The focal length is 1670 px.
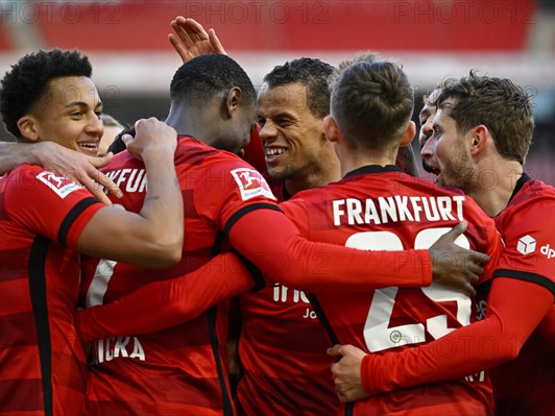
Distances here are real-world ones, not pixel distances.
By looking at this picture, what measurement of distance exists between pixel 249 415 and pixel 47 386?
1840 mm

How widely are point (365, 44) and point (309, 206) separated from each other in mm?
33626

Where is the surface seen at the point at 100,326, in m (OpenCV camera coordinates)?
(-0.73, 0.49, 6.88)

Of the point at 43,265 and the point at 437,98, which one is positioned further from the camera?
the point at 437,98

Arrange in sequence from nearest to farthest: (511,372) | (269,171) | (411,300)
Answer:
(411,300) → (511,372) → (269,171)

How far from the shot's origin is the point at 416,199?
6.78 meters

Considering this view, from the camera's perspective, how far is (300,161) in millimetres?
9601

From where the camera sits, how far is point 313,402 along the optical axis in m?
8.16

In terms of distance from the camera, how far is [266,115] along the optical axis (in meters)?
9.54

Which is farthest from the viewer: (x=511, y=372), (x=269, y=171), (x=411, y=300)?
(x=269, y=171)

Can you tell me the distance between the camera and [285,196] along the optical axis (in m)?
9.71

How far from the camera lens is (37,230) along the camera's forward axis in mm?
6768

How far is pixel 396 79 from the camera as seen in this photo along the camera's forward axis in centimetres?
696

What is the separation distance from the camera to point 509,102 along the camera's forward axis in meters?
8.10

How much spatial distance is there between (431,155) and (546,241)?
1.43 meters

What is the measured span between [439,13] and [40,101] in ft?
110

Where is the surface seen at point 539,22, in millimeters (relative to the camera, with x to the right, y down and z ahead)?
(6400, -4530, 40742)

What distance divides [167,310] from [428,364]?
107 centimetres

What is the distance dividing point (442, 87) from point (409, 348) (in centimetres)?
254

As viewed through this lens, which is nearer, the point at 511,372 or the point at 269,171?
the point at 511,372

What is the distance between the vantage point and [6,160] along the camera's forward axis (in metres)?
7.41

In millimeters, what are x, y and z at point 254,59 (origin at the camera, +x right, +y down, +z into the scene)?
(-539, -3403, 38410)
